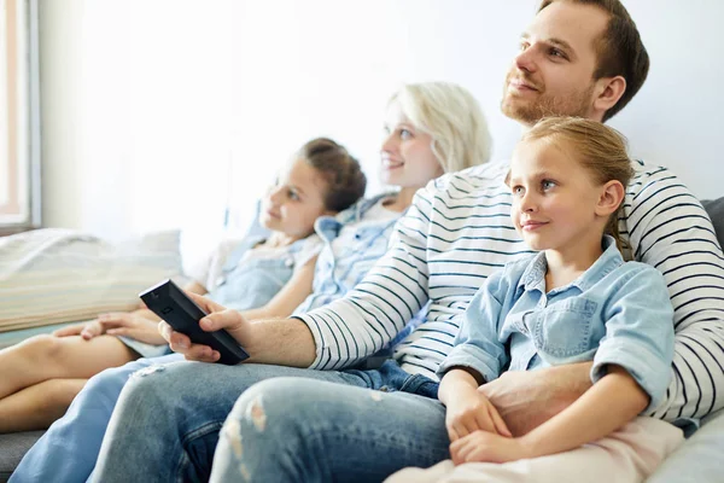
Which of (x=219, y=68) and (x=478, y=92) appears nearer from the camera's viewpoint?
(x=478, y=92)

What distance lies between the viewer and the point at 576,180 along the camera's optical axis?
1.08 metres

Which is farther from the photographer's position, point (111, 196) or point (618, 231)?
point (111, 196)

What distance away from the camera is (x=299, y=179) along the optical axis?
82.3 inches

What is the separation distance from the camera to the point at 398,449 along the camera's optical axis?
36.9 inches

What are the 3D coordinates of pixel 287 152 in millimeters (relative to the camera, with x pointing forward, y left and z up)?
(2551, 252, 301)

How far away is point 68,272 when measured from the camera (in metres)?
1.95

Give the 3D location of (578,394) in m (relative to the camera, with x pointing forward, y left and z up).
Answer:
(0.96, -0.28, -0.20)

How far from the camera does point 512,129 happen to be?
76.8 inches

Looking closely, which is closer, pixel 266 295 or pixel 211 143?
pixel 266 295

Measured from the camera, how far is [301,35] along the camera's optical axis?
2533 millimetres

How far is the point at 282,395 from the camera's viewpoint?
901 millimetres

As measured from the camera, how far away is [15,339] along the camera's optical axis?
70.3 inches

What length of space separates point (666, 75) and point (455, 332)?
2.60 ft

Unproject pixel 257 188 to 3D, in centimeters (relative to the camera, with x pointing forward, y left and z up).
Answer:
(262, 36, 18)

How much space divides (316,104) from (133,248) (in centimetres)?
77

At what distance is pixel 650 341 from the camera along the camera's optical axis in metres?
0.95

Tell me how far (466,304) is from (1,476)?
0.86 metres

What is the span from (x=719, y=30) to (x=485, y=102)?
61cm

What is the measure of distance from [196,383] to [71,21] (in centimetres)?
220

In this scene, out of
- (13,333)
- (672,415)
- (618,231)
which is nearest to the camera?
(672,415)

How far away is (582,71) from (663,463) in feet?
2.44

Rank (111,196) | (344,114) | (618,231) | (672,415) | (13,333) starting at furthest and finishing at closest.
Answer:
1. (111,196)
2. (344,114)
3. (13,333)
4. (618,231)
5. (672,415)
